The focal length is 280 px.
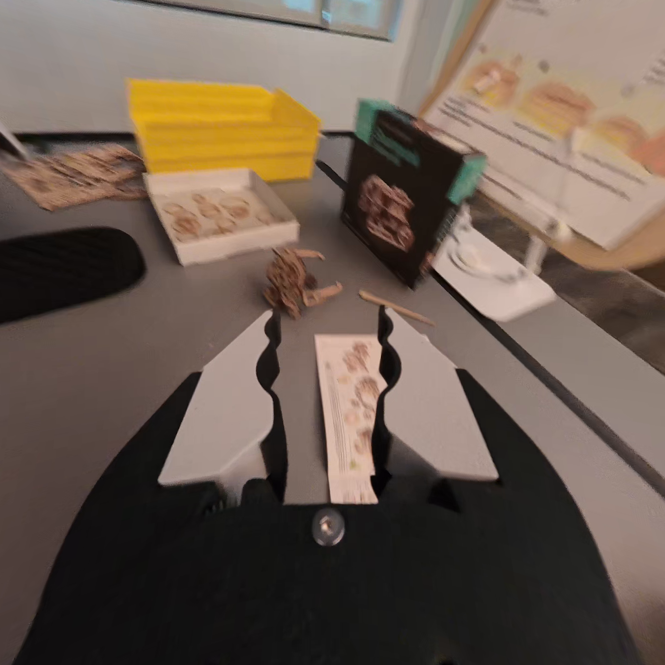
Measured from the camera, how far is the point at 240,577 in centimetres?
4.4

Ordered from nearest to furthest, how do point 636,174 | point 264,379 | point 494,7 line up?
point 264,379 < point 636,174 < point 494,7

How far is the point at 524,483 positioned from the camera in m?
0.060

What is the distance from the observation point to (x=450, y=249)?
47.5cm

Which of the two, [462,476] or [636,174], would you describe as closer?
[462,476]

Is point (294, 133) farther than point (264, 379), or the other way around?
point (294, 133)

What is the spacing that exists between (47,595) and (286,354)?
25.8cm

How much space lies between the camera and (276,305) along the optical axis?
0.338 meters

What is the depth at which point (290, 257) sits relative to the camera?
30.3 centimetres

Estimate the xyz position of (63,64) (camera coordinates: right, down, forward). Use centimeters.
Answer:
(-173.4, -172.8, 180.1)

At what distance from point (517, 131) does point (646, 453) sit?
36.7 cm

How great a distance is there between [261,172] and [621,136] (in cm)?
48.5

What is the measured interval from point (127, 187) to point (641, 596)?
0.761 m

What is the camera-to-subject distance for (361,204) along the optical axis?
0.424 metres

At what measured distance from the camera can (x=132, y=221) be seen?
40.8 centimetres

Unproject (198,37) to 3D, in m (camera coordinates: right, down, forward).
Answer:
(-0.958, -2.108, 1.997)

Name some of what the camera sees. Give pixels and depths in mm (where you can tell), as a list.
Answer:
- thin wooden stick (396,307)
- yellow bin (223,129): 431 mm
- big board (561,118): 277 mm

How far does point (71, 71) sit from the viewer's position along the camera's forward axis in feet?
6.020
